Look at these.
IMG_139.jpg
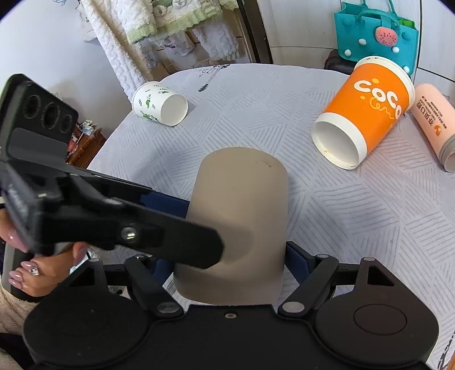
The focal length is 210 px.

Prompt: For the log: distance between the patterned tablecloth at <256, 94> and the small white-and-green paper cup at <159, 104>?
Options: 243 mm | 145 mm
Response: 145 mm

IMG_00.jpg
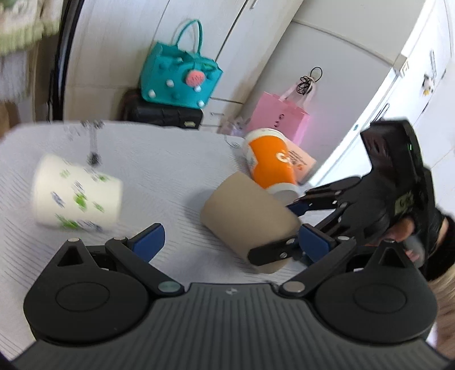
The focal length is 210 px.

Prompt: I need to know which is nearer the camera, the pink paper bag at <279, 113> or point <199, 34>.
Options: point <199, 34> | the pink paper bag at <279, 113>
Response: point <199, 34>

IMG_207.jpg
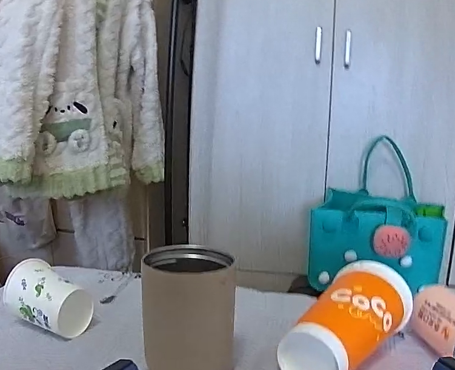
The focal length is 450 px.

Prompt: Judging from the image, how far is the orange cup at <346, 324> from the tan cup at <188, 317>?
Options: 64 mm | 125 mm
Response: 125 mm

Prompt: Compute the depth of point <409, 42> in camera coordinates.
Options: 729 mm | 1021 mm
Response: 1021 mm

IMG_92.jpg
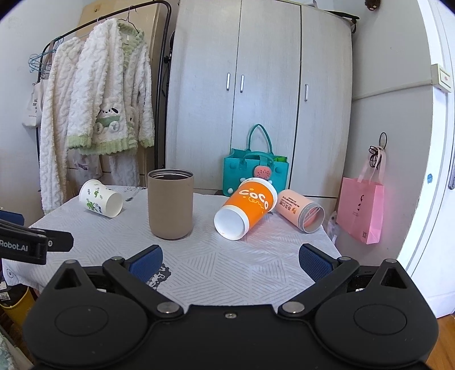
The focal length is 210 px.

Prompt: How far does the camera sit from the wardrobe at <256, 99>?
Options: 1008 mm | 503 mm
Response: 1008 mm

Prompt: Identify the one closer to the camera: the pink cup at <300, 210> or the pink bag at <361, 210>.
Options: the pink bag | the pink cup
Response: the pink cup

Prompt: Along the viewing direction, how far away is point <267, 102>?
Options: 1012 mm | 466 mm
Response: 1012 mm

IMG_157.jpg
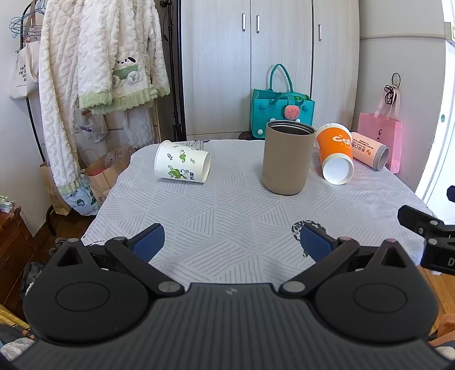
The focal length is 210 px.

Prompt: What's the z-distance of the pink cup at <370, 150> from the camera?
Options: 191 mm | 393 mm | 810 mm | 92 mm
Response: 393 mm

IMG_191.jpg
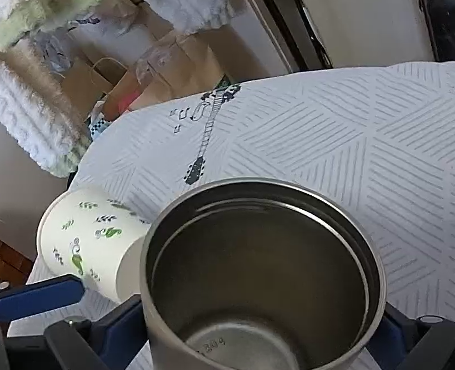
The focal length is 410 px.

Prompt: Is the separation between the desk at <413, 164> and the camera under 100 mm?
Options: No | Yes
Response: No

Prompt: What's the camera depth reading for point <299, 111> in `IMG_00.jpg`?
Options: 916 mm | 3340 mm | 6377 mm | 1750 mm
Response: 916 mm

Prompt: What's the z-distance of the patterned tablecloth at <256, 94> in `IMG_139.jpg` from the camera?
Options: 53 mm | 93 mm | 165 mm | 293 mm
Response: 293 mm

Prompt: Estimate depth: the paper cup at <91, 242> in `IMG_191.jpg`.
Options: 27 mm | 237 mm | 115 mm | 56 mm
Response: 237 mm

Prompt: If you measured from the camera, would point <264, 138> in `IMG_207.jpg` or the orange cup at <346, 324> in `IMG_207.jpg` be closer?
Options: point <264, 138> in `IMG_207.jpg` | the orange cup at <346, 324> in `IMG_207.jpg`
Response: the orange cup at <346, 324> in `IMG_207.jpg`

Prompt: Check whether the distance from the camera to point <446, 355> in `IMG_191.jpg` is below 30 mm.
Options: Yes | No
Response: No

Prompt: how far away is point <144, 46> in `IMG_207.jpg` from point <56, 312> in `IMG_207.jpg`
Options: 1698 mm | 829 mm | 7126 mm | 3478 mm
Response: 829 mm

